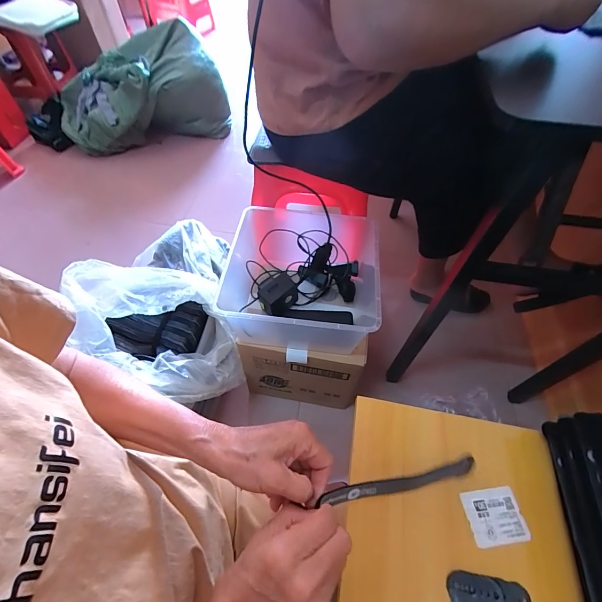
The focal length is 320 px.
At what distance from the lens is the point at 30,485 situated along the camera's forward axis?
0.17 metres

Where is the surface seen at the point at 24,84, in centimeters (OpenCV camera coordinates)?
(-172.7, -134.8, 204.4)

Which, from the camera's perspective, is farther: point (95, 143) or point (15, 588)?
point (95, 143)

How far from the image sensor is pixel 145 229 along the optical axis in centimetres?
200.0

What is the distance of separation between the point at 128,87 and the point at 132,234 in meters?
0.81

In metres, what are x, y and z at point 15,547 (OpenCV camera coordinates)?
(-0.142, 0.123, 0.155)

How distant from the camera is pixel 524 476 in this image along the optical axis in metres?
0.36

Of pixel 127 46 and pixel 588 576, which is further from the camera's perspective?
pixel 127 46

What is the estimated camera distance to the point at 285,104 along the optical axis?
61.9cm

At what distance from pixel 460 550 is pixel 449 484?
59mm

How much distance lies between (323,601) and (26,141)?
7.357ft

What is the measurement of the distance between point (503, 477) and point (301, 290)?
0.54 m

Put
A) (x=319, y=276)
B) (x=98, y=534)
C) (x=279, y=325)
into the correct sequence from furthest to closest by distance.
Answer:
1. (x=319, y=276)
2. (x=279, y=325)
3. (x=98, y=534)

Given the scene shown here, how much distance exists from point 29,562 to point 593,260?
108.3 cm

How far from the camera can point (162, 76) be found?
1.59 metres

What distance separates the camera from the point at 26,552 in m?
0.16

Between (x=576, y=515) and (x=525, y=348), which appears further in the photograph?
(x=525, y=348)

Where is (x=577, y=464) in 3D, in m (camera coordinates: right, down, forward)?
(0.291, 0.173, 0.339)

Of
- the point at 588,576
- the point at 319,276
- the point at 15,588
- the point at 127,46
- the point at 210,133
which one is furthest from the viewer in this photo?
the point at 127,46

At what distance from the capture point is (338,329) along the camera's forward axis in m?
0.56

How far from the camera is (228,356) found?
2.603ft

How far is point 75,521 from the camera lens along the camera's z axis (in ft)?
0.61

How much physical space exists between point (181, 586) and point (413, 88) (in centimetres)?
70.1
